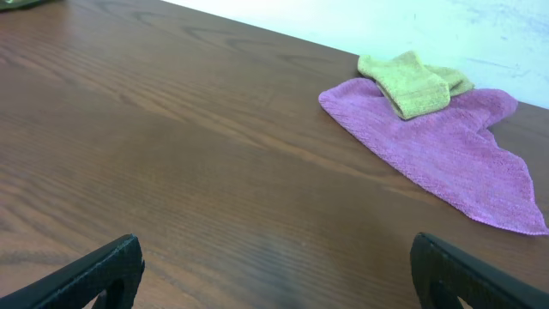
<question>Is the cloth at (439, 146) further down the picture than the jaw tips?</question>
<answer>No.</answer>
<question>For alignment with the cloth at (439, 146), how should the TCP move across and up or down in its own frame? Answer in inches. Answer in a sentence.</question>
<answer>The alignment correction needed for the cloth at (439, 146) in the end effector's frame is 8.9 inches to the right and 3.0 inches down.</answer>
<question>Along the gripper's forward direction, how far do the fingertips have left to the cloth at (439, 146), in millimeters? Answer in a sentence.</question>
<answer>The along-axis distance from the fingertips to the cloth at (439, 146) works out to 276 millimeters.</answer>
